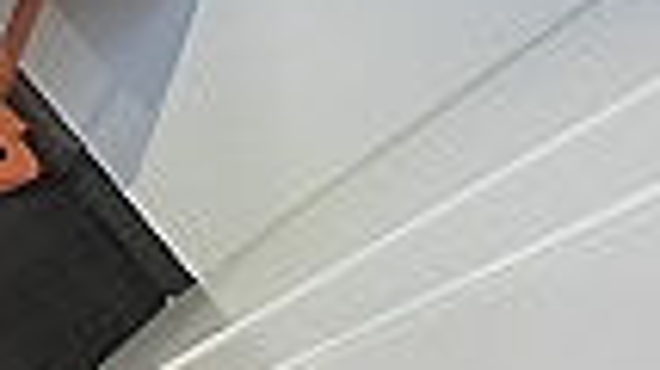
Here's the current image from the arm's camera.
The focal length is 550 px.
Can you tell how far the spot at x=64, y=21 is from the camera?
Answer: About 108.2 centimetres.
Not the pixel distance, the real one: how far is the spot at x=163, y=181 from the spot at x=231, y=249?
Answer: About 20.4 centimetres.
distance from camera to the spot at x=231, y=249?
Answer: About 115.9 centimetres.
In three-dimensional space, how far apart are the spot at x=64, y=21 and the spot at x=367, y=33?
Answer: About 62.5 centimetres.
